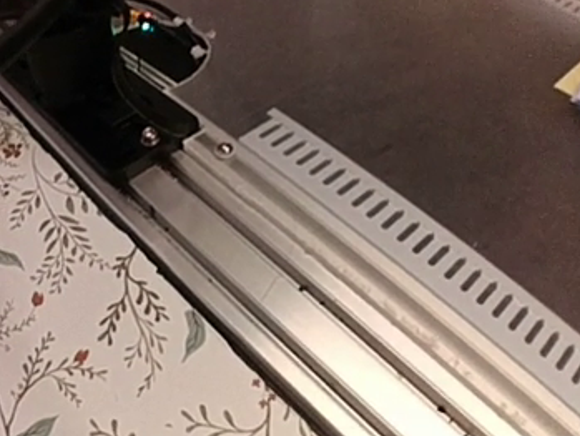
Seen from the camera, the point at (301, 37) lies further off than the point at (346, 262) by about 5.4 inches.
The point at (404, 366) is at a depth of 10.2 inches.
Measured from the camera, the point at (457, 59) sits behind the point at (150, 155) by 3.5 inches.
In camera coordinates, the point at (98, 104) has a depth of 14.0 inches.
